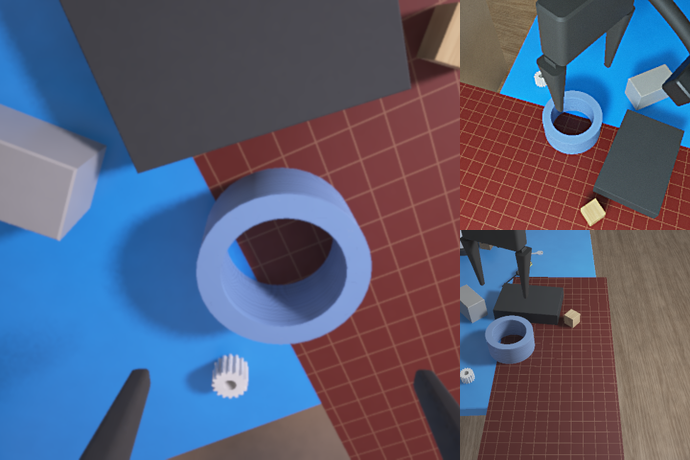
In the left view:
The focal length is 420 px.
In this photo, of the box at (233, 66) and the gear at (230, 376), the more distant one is the gear.
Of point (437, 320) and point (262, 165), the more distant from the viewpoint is point (437, 320).
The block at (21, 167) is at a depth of 22.5 cm.
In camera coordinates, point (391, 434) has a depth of 37.2 cm.
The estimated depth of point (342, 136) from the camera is 25.9 cm.
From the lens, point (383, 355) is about 33.3 cm away.
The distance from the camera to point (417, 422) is 36.4 cm.
